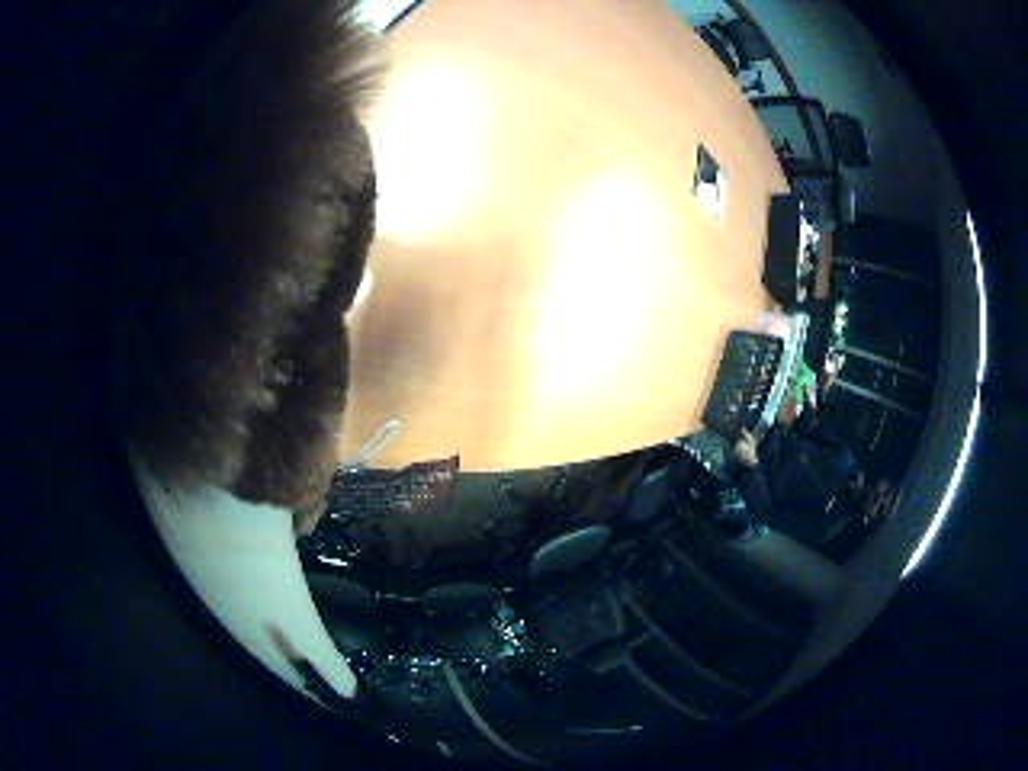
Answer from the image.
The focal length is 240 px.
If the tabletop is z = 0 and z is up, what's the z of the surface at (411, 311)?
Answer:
0mm
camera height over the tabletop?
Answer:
308mm
